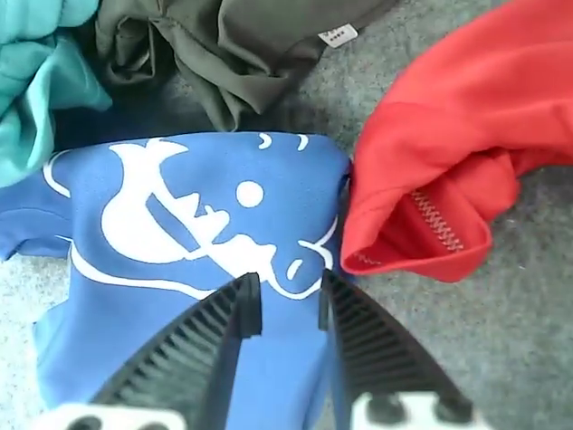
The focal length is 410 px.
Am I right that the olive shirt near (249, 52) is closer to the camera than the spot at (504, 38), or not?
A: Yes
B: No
B
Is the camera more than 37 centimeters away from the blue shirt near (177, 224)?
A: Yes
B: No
B
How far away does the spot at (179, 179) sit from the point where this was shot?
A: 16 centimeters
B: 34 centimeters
A
